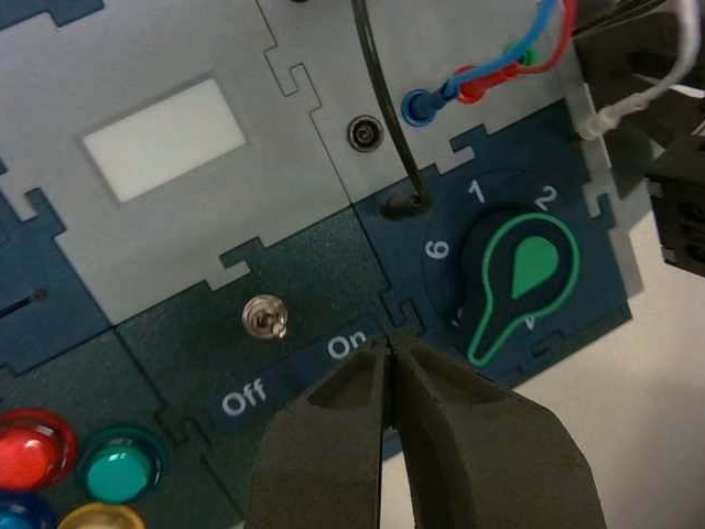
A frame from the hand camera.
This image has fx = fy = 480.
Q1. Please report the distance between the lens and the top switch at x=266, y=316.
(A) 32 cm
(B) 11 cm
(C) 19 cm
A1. C

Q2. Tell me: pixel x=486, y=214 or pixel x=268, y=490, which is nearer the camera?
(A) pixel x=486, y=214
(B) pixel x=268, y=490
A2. B

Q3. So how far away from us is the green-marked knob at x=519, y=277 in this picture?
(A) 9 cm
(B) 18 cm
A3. B

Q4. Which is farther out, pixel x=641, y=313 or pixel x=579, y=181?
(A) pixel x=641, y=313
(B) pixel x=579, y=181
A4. A

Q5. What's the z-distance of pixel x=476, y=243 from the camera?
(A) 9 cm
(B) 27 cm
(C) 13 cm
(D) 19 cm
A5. D

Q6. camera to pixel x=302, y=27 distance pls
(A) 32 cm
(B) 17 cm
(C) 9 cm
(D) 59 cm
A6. B

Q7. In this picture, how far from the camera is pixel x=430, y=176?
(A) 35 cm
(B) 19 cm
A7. B

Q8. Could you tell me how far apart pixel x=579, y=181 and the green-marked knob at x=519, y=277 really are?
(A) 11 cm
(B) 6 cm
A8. B

